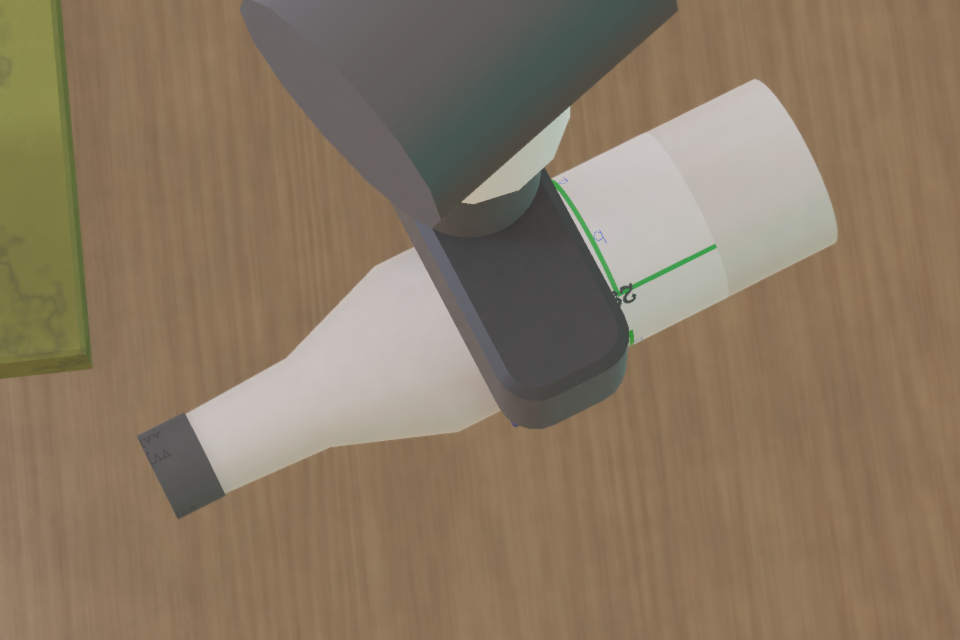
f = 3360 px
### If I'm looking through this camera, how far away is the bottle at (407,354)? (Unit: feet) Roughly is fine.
around 3 ft

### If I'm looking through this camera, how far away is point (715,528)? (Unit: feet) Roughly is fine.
around 7 ft

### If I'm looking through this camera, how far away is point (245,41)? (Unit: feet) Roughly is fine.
around 7 ft

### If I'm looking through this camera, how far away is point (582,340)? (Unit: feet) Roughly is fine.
around 3 ft

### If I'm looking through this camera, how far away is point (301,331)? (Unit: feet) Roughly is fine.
around 7 ft

